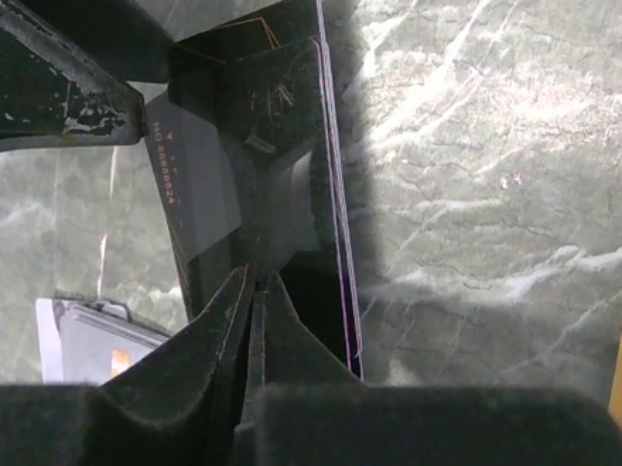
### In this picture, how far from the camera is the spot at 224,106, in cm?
16.0 centimetres

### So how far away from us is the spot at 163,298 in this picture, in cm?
19.9 centimetres

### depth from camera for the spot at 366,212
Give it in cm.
14.6 centimetres

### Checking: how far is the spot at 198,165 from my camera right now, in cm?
17.0 centimetres

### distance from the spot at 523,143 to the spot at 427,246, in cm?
3.0 centimetres

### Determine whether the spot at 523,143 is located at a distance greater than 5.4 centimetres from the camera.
yes

